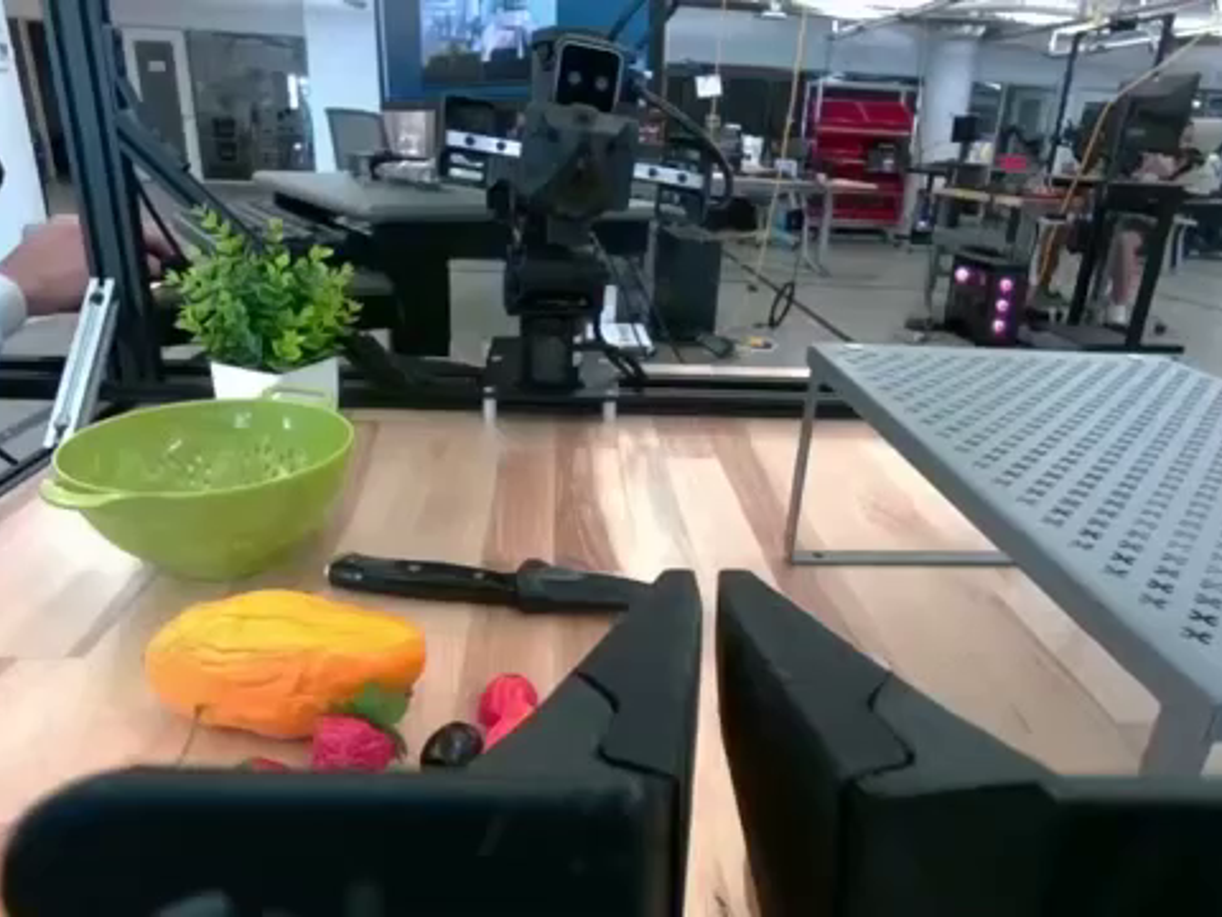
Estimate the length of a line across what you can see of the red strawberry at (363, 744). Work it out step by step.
True size ≈ 3.1 cm
Opposite edges: (314, 743), (401, 746)
Size in the image = √((401 − 314)² + (746 − 743)²) = 87 px
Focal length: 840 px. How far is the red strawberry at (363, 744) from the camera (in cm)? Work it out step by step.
Distance = focal length × true size / size in the image = 840 × 3.1 / 87 = 29.9 cm
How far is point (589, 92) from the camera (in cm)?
57.3
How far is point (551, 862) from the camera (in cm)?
3.7
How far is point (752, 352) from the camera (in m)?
4.323
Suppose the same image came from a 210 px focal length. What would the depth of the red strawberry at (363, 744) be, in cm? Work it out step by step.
Distance = focal length × true size / size in the image = 210 × 3.1 / 87 = 7.5 cm
